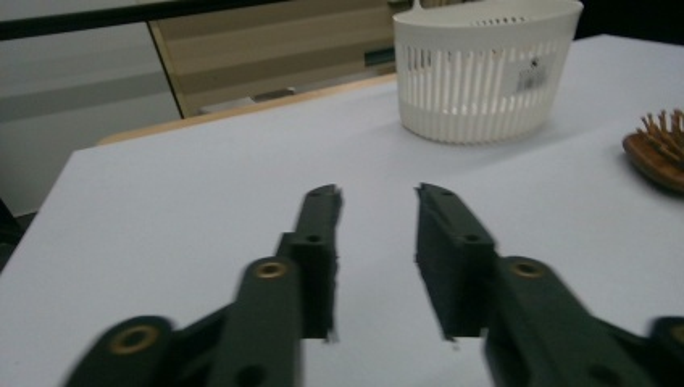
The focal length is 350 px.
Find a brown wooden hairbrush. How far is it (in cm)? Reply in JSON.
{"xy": [654, 147], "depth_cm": 24.7}
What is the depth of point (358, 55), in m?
1.52
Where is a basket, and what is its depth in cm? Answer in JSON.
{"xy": [483, 49], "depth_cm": 26.3}
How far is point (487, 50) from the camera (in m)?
0.26
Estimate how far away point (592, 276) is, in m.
0.18
